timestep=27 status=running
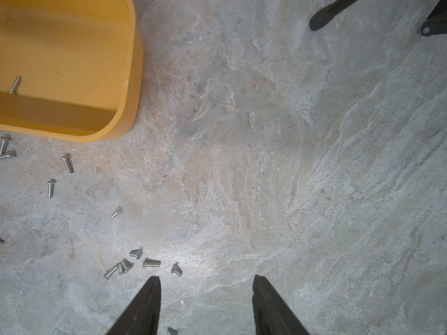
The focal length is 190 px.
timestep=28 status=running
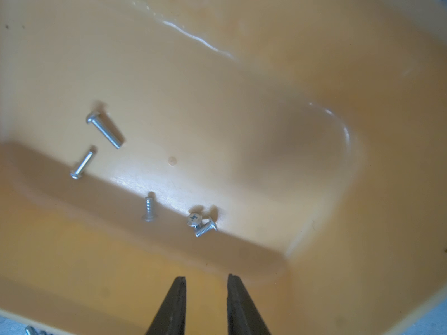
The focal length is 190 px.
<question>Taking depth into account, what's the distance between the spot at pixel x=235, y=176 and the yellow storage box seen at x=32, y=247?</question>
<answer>About 0.141 m.</answer>
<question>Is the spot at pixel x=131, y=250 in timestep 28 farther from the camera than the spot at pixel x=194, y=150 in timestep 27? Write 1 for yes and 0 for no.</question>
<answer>0</answer>
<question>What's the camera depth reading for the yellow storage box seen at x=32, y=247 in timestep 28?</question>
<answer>About 0.110 m.</answer>
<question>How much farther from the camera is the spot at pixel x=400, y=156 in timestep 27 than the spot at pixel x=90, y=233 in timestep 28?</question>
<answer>0.154 m.</answer>
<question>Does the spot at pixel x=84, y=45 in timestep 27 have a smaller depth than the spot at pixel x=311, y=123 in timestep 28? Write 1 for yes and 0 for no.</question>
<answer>0</answer>
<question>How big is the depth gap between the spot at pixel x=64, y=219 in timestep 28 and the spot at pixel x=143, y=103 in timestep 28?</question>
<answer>About 0.021 m.</answer>
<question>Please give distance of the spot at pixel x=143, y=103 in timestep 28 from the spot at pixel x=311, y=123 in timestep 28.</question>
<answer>About 0.105 m.</answer>
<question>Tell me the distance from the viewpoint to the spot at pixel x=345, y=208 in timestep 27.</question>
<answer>About 0.284 m.</answer>
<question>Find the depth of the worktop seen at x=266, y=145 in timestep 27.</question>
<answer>About 0.273 m.</answer>
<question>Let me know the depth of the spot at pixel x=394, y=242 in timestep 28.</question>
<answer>About 0.100 m.</answer>
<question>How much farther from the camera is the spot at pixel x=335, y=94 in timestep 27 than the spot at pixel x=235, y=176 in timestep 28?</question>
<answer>0.149 m.</answer>
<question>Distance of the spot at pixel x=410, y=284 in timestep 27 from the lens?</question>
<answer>About 0.295 m.</answer>
